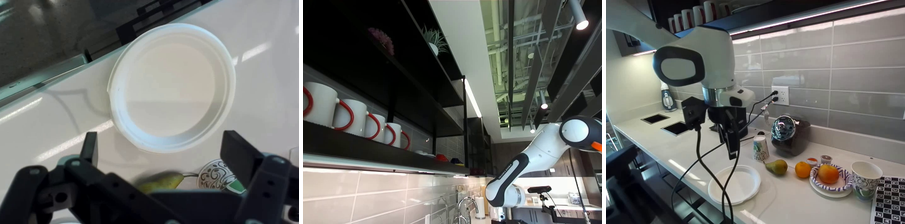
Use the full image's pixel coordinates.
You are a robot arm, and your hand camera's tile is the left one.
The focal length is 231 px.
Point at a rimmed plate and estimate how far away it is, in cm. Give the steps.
Position in the image: (171, 92)
Edge pixels: (125, 137), (217, 38)
Span in pixels = √((217 - 125)² + (137 - 38)²) = 135 px
Physical span ≈ 21.7 cm
Depth = focal length × physical span / span in pixels = 231 × 21.7 / 135 = 37.1 cm
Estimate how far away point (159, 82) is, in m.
0.393
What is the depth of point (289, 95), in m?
0.433
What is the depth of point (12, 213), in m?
0.083
